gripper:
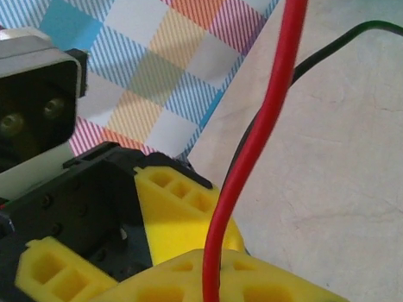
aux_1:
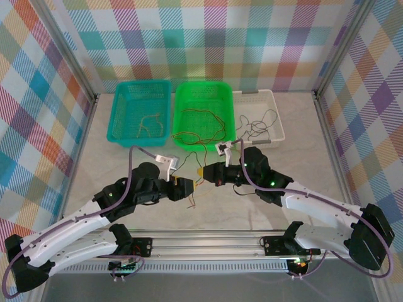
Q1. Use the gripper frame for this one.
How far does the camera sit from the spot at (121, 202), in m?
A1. 0.18m

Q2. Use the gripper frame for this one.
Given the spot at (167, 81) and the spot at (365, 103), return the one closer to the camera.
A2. The spot at (365, 103)

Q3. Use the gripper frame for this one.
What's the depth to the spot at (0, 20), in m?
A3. 0.54m

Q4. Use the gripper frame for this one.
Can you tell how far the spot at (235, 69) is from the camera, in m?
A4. 0.71m

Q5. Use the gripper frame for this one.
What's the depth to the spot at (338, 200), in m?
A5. 0.35m

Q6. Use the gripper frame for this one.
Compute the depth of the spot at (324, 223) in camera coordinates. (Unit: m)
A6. 0.35m

